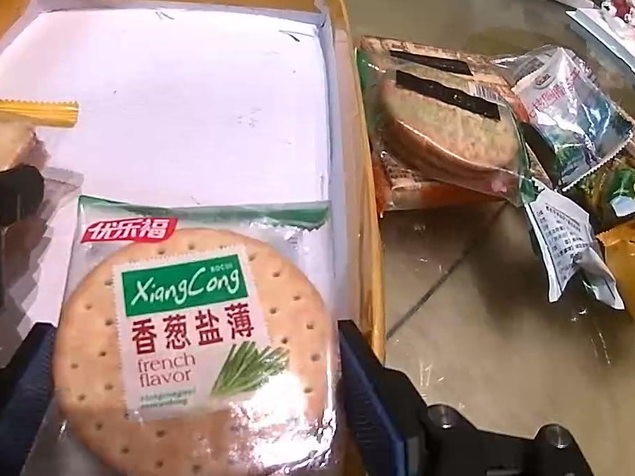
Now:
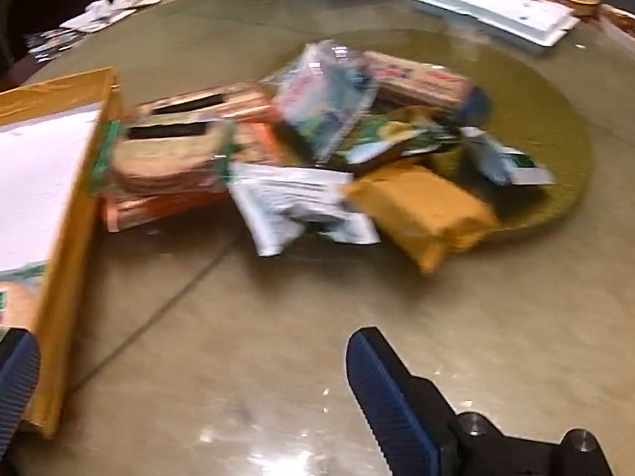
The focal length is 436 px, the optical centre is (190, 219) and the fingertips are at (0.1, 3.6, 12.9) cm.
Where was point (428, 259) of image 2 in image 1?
out of view
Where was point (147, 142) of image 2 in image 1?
[428, 101]
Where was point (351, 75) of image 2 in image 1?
[608, 109]
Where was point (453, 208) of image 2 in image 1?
out of view
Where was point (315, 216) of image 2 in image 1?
[594, 267]
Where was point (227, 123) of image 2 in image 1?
[509, 114]
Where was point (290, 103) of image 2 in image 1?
[539, 108]
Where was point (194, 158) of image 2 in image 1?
[497, 152]
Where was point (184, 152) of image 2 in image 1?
[483, 139]
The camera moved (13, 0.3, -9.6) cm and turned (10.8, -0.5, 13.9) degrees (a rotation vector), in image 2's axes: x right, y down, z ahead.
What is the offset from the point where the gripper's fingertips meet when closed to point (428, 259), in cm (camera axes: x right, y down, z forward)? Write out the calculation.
In image 1: out of view, so can't triangulate
Depth ≈ 20.0 cm
Right of the camera ≈ 12.2 cm
Down from the camera ≈ 2.1 cm
From the fingertips = (right, down, depth) − fingertips = (12.2, 2.1, 20.0) − (0.1, 3.6, 12.9) = (12.1, -1.5, 7.1) cm
Is that point where the fingertips would close? no
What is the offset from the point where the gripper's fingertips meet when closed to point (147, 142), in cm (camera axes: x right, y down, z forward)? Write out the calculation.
In image 1: (428, 101)
Lens distortion: too large to triangulate
Depth ≈ 28.2 cm
Right of the camera ≈ -2.9 cm
Down from the camera ≈ -5.1 cm
From the fingertips = (right, down, depth) − fingertips = (-2.9, -5.1, 28.2) − (0.1, 3.6, 12.9) = (-3.0, -8.7, 15.3) cm
Is that point where the fingertips would close? no
